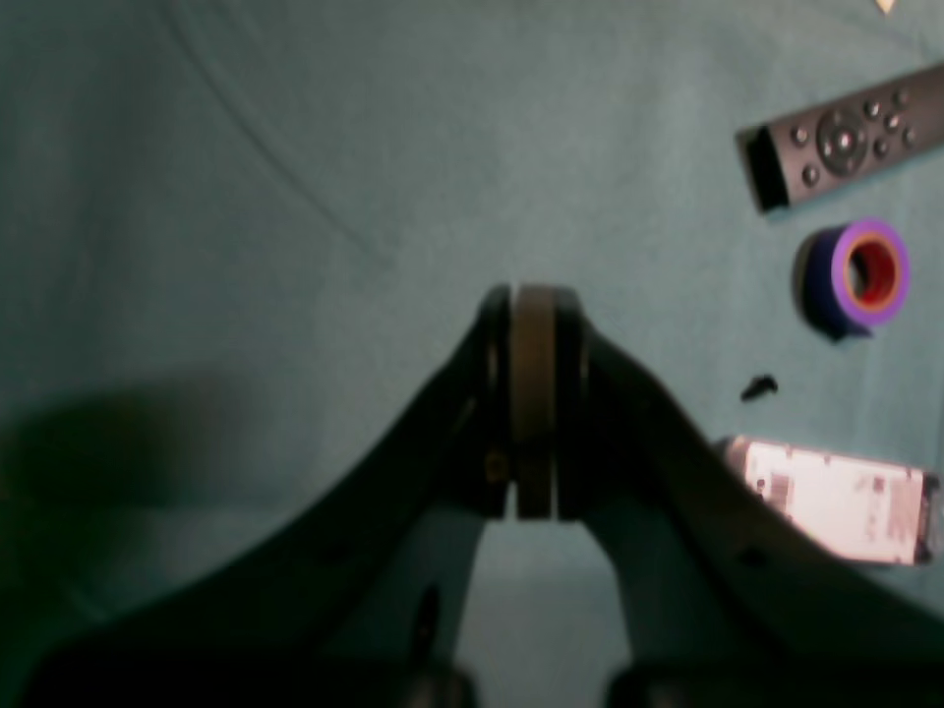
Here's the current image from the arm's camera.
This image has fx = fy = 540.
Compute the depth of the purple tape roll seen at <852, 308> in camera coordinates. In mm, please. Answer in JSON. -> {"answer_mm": 249}
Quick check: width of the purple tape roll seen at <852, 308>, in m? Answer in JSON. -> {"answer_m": 0.052}
